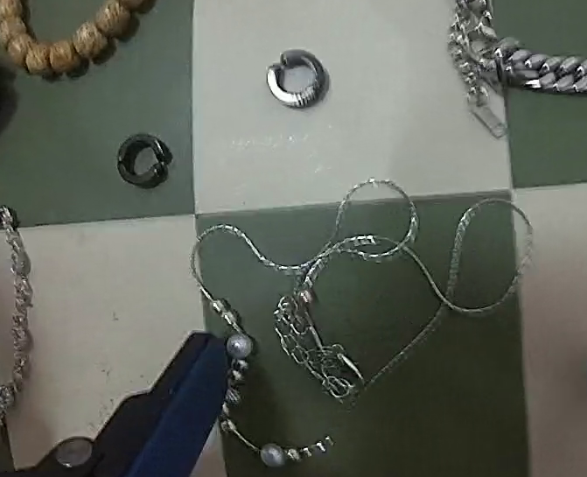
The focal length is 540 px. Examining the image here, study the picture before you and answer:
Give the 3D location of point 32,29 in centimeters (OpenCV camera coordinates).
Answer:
(-8.4, -6.1, 14.5)

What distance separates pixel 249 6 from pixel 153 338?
8.8 cm

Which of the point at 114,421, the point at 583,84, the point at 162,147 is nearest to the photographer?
the point at 114,421

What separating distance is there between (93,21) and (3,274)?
0.078 metres

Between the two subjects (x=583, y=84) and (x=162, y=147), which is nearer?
(x=583, y=84)

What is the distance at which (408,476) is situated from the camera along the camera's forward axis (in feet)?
0.404

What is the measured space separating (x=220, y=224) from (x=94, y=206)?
38 mm

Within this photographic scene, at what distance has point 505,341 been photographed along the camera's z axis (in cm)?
11.8

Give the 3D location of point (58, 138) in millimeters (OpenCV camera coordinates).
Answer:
(-68, -26, 142)

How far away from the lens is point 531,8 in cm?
11.5

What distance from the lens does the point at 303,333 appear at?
128 mm

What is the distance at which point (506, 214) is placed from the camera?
0.117m

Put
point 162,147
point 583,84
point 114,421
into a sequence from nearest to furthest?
1. point 114,421
2. point 583,84
3. point 162,147

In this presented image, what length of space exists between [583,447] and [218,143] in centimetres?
11.9

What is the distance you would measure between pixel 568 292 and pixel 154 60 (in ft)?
0.395

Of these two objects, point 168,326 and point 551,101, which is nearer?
point 551,101

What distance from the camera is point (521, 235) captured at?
0.383ft

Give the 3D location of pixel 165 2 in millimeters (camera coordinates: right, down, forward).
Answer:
(-37, -63, 135)

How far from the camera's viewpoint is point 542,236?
116mm

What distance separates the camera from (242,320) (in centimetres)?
13.1

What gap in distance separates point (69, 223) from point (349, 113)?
8.2 cm

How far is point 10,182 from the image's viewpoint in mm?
146
